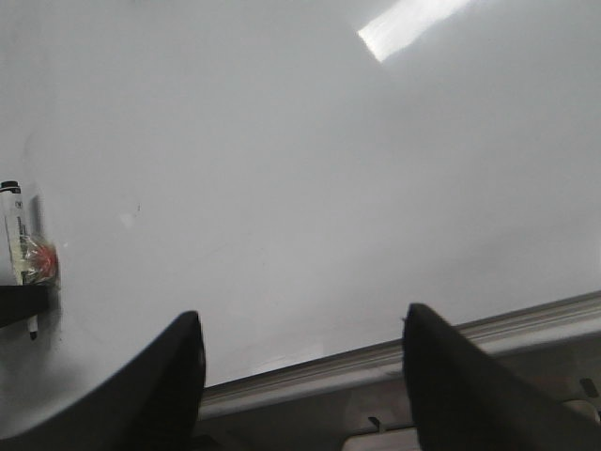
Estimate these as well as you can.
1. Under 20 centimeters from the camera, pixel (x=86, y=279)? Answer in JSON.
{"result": false}
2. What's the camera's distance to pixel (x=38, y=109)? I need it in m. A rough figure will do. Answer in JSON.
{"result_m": 0.43}
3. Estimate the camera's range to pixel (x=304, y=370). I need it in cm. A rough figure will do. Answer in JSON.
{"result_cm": 29}
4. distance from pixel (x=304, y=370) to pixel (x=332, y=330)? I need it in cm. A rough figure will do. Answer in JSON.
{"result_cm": 3}
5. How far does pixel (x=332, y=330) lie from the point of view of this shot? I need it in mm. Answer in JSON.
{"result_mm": 290}
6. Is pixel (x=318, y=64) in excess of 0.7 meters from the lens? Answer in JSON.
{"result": false}
